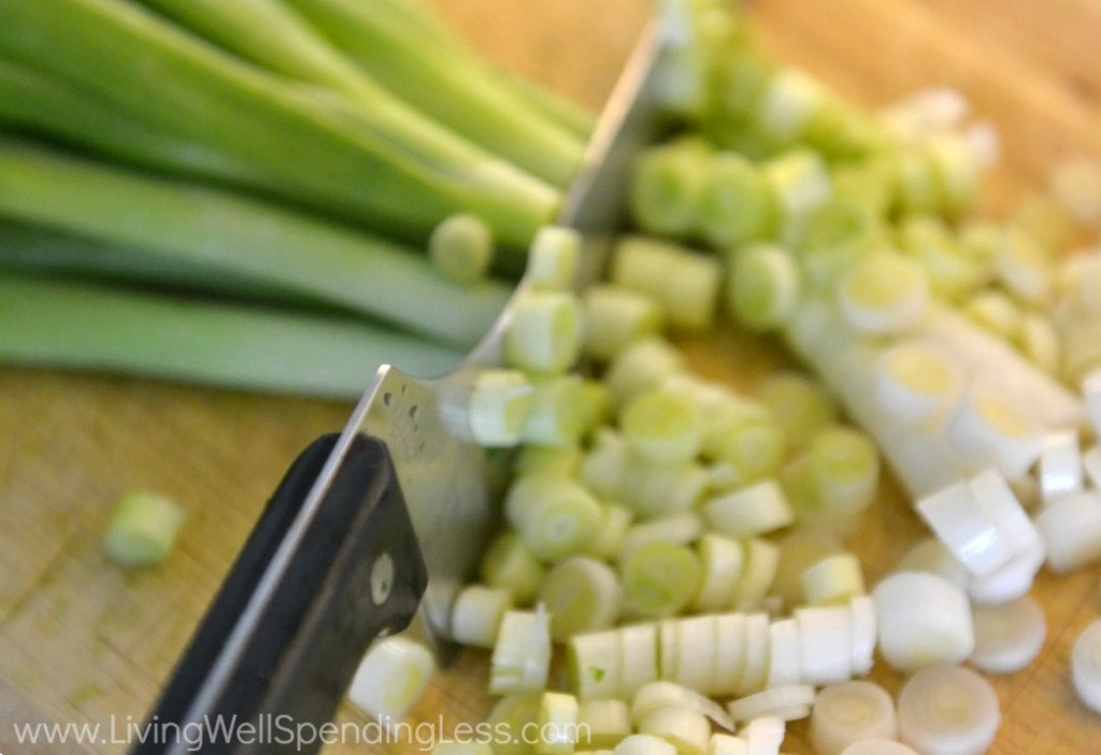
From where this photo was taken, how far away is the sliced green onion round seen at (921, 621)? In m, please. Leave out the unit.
0.189
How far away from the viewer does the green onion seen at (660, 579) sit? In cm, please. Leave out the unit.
19.8
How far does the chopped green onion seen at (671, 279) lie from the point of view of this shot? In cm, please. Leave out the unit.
23.0
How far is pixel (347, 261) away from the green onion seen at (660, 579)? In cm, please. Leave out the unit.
6.1
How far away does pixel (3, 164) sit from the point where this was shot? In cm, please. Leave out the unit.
19.7
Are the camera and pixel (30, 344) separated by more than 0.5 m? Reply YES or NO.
NO
